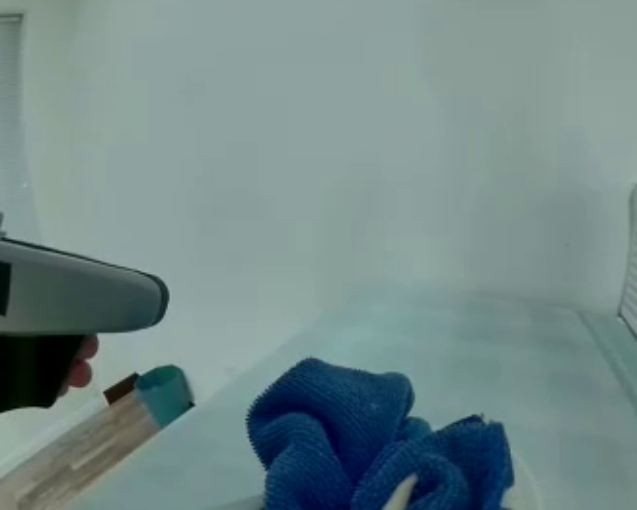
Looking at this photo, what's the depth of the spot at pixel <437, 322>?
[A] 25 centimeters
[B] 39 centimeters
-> B
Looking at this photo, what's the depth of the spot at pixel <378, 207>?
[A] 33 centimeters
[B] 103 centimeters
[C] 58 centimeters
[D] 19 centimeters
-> C
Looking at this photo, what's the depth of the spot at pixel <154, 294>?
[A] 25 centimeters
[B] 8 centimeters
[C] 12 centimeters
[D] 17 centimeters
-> C
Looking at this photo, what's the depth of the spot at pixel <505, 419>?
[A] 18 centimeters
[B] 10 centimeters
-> A
